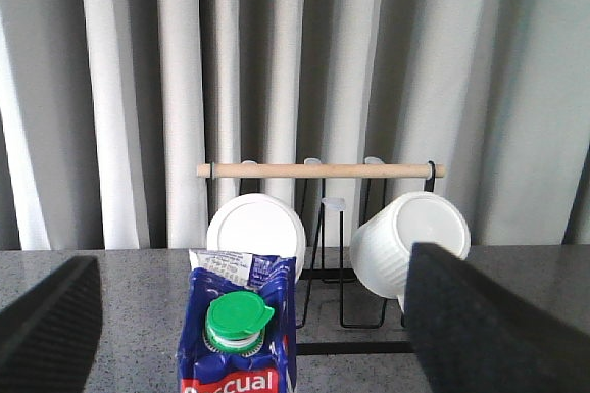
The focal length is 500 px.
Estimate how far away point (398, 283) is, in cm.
46.3
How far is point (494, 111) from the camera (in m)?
0.68
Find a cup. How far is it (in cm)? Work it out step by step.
Position in the image: (421, 215)
Edge pixels: (363, 283), (454, 207)
Size in the image = √((454 − 363)² + (283 − 207)²) = 119 px
Actual size ≈ 11.7 cm
Distance = focal length × actual size / size in the image = 500 × 11.7 / 119 = 49.2 cm
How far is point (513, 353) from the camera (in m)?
0.07
